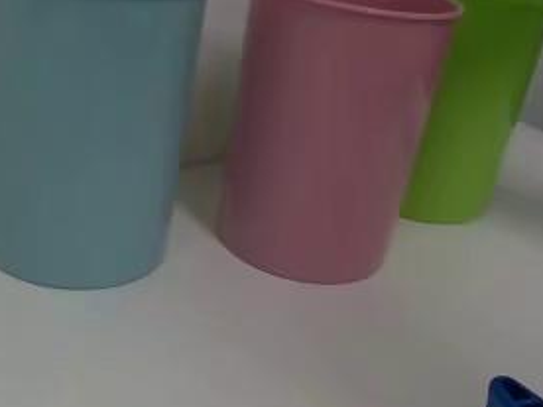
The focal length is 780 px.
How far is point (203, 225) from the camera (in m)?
0.651
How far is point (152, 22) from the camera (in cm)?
45.4
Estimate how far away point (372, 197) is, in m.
0.556
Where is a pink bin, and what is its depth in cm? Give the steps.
Pixel: (333, 103)
Opposite edges: (237, 112), (418, 140)
Apparent size = sqrt((418 - 237)^2 + (140 - 112)^2) = 183 px
Actual size ≈ 13.1 cm
Depth = focal length * actual size / apparent size = 780 * 13.1 / 183 = 55.8 cm
